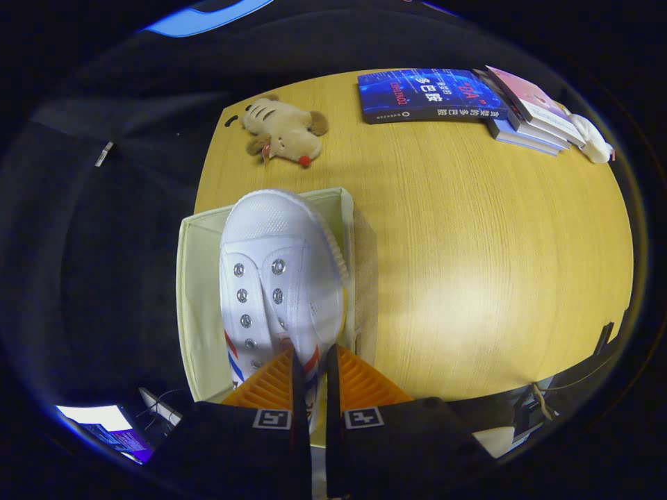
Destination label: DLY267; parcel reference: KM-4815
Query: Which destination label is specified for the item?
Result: DLY267
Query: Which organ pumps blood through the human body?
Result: The heart.
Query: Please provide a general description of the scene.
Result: A wide-angle camera looks down on a light wooden table with dark surroundings. A gripper with orange fingers is positioned over a white shoe in an open, pale box. A tan plush toy and several books lie towards the far side of the table.
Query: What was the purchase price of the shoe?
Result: The photo cannot show that.
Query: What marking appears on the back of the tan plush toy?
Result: Dark stripes.
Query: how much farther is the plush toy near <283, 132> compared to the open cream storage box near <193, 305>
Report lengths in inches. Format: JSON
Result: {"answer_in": 4.0}
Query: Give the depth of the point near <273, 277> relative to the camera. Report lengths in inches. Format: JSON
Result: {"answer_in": 5.1}
